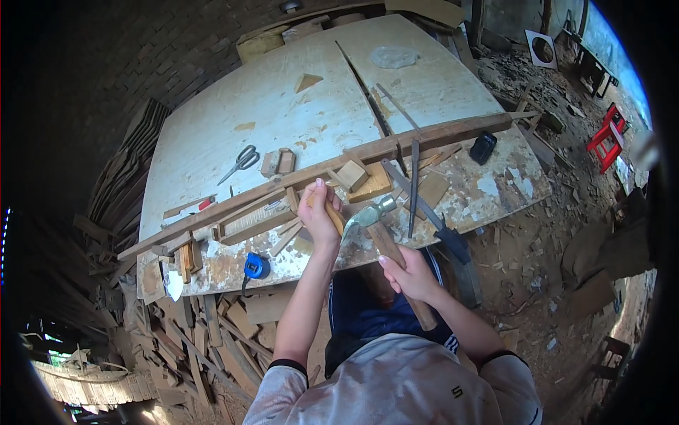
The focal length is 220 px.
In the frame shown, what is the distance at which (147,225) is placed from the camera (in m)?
0.766

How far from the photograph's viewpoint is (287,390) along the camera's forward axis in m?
0.269

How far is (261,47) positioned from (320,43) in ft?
2.168

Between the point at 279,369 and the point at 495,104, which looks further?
the point at 495,104

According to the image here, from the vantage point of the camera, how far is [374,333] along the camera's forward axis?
547mm

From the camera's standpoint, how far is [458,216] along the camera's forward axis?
0.451 metres

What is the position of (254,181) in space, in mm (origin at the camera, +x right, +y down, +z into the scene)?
(-251, -100, 644)

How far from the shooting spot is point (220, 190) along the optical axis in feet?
2.203

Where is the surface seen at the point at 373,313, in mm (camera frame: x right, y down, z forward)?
(124, 320, 643)

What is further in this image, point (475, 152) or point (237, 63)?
point (237, 63)

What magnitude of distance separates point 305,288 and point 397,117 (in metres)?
0.523

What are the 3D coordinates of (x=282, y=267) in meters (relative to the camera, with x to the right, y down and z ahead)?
(-0.132, 0.135, 0.527)

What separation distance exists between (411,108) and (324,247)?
504 millimetres

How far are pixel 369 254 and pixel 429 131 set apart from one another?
342mm

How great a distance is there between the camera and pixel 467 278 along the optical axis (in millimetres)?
471

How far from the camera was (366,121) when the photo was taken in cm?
60.5

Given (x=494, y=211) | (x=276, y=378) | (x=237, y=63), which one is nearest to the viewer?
(x=276, y=378)

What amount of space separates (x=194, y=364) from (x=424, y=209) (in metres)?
1.926

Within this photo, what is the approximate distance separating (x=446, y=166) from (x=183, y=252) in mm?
808

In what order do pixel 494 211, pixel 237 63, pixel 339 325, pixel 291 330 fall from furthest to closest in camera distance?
pixel 237 63 > pixel 339 325 > pixel 494 211 > pixel 291 330

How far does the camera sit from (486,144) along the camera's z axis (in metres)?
0.475

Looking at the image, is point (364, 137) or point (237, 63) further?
point (237, 63)

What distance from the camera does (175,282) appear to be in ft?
2.010
